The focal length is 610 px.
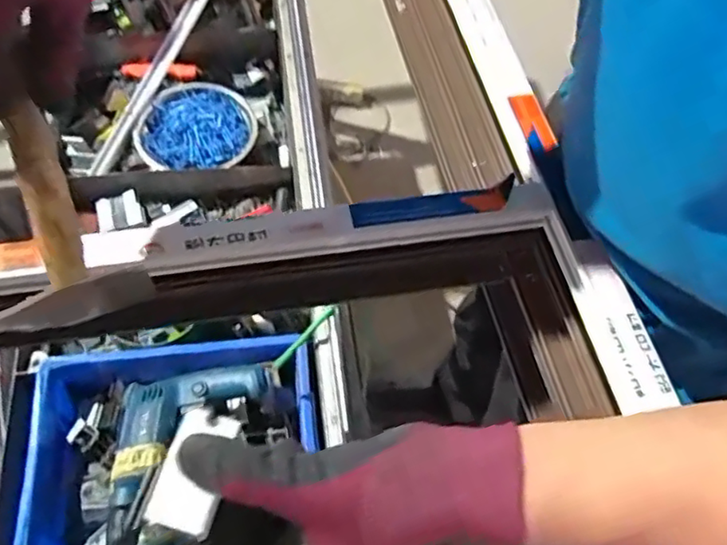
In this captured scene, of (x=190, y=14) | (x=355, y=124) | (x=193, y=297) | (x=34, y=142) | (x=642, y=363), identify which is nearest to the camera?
(x=34, y=142)

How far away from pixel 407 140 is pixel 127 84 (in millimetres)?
875

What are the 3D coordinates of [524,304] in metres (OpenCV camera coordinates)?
(0.136, 0.027, 0.515)

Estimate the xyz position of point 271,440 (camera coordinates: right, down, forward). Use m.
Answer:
(-0.117, 0.213, 0.759)

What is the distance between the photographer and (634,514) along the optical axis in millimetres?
292

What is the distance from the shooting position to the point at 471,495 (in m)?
0.292

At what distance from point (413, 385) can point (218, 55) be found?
0.795 meters

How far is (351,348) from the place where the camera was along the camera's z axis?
28.44 inches

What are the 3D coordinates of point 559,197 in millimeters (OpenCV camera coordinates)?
(151, -58, 476)

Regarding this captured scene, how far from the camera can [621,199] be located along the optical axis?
36.6cm

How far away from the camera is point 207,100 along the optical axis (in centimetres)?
109.2

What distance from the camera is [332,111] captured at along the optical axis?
1848 mm

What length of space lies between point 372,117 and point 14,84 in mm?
1575

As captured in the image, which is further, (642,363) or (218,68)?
(218,68)

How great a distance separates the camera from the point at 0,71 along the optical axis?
315 mm

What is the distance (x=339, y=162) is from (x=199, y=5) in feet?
2.161

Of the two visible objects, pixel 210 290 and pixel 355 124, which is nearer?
pixel 210 290

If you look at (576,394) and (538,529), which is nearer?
(538,529)

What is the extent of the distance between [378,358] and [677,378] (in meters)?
0.877

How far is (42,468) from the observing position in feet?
2.385

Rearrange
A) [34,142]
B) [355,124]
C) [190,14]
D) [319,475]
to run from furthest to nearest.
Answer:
[355,124] > [190,14] > [34,142] > [319,475]

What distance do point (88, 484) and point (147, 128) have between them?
592mm

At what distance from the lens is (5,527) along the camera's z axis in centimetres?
70.6
